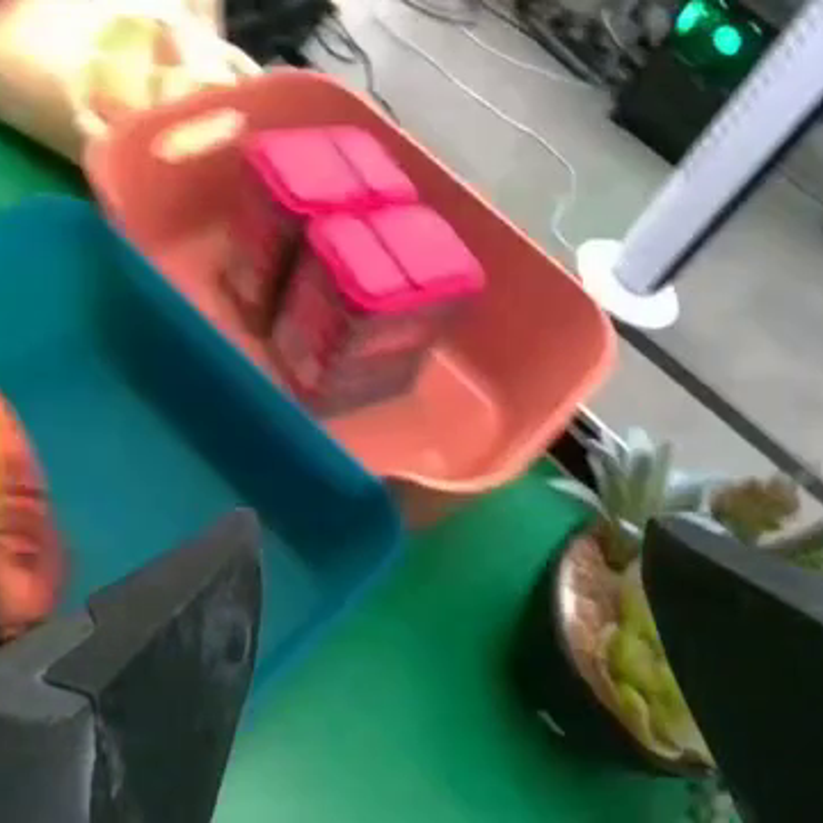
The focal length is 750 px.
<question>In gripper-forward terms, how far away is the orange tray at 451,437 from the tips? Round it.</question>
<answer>24 cm</answer>
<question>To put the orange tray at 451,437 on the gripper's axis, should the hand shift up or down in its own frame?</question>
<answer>down</answer>
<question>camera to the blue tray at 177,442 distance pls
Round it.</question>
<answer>31 cm</answer>
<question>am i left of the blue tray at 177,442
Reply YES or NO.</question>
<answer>NO</answer>
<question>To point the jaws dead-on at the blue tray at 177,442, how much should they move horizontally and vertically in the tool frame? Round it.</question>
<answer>10 cm to the left, then 6 cm down</answer>
